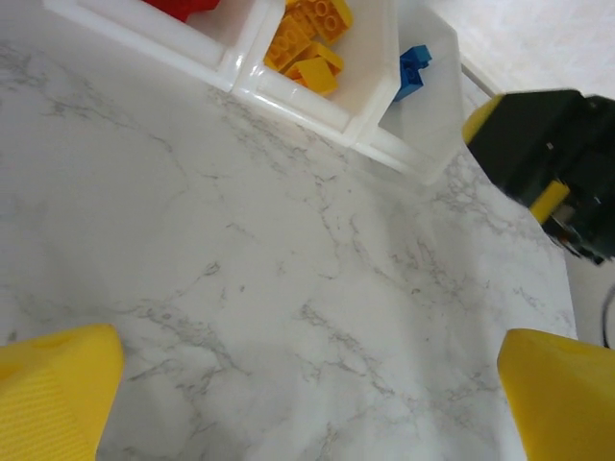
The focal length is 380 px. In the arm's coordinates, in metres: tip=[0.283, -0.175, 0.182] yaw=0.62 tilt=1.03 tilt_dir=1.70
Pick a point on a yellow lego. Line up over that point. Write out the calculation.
Yellow lego: pixel (312, 74)
Spot straight below the gripper: (132, 352)
Error right in the picture ≈ 0.103 m
Error up in the picture ≈ 0.237 m
Picture right, in the arm's axes = (cos(yaw), sin(yaw)) = (cos(0.62), sin(0.62)) = (0.814, 0.581)
Picture up, in the arm's axes = (-sin(yaw), cos(yaw)) = (-0.581, 0.814)
Move = error right * picture right + error up * picture up = 0.103 * (0.814, 0.581) + 0.237 * (-0.581, 0.814) = (-0.054, 0.253) m
Target = tip + move = (0.283, -0.175) + (-0.054, 0.253) = (0.229, 0.078) m
Length of the move = sqrt((-0.054)^2 + 0.253^2) = 0.259 m
Already lined up (within 0.02 m)? 0.259 >= 0.02, so no
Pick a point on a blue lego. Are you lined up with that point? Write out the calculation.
Blue lego: pixel (417, 58)
Spot straight below the gripper: (132, 352)
Error right in the picture ≈ 0.236 m
Error up in the picture ≈ 0.322 m
Picture right, in the arm's axes = (cos(yaw), sin(yaw)) = (cos(0.62), sin(0.62)) = (0.814, 0.581)
Picture up, in the arm's axes = (-sin(yaw), cos(yaw)) = (-0.581, 0.814)
Move = error right * picture right + error up * picture up = 0.236 * (0.814, 0.581) + 0.322 * (-0.581, 0.814) = (0.005, 0.399) m
Target = tip + move = (0.283, -0.175) + (0.005, 0.399) = (0.288, 0.224) m
Length of the move = sqrt(0.005^2 + 0.399^2) = 0.399 m
Lined up (within 0.02 m)? 0.399 >= 0.02, so no
